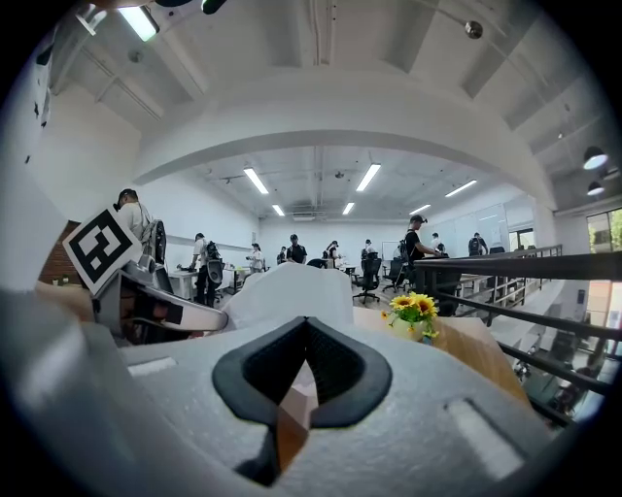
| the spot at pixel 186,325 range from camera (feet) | 0.4 |
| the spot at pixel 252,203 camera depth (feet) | 17.2 |
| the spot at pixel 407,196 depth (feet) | 16.2 |
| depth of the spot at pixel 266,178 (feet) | 12.9 |
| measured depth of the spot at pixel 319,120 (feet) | 3.8 |
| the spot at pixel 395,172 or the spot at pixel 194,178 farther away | spot at pixel 395,172 |
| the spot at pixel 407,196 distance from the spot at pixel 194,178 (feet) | 22.7 |
